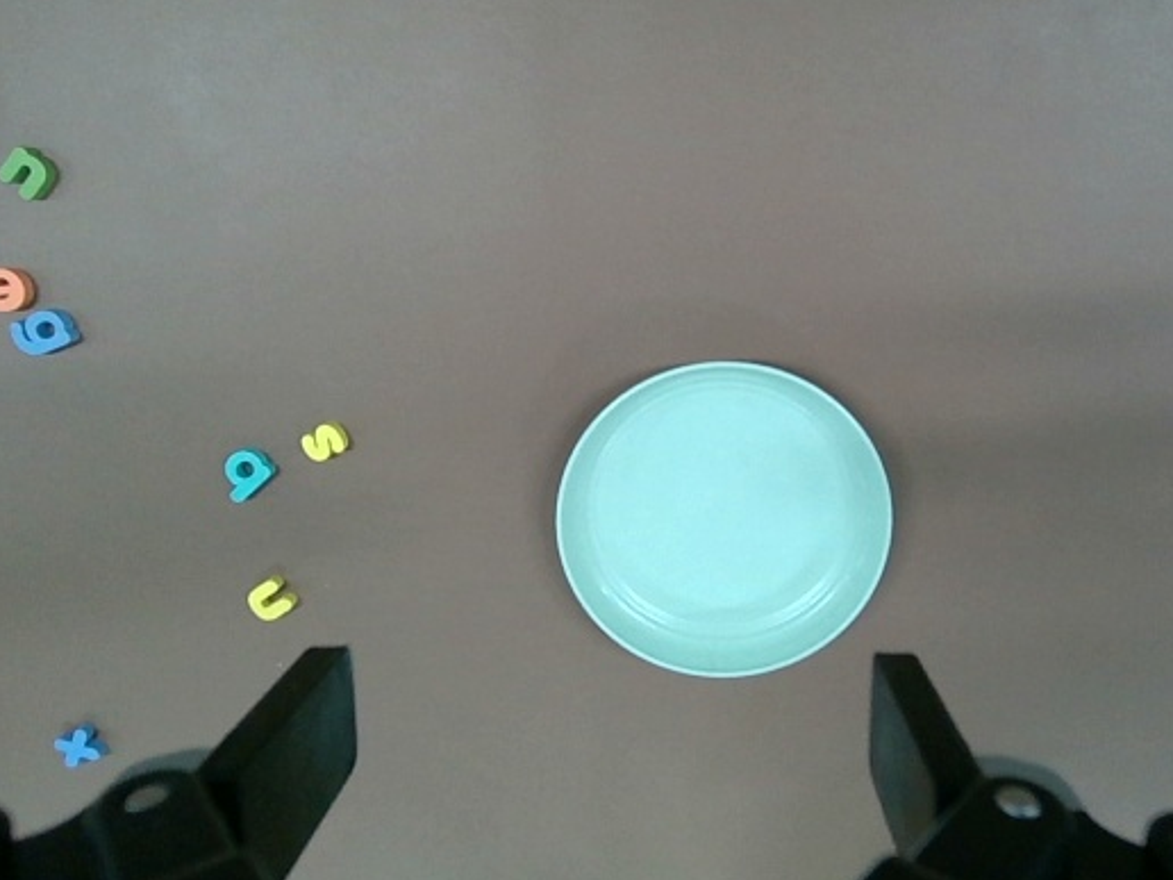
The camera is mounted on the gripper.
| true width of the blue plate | 197 millimetres |
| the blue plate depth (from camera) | 536 millimetres |
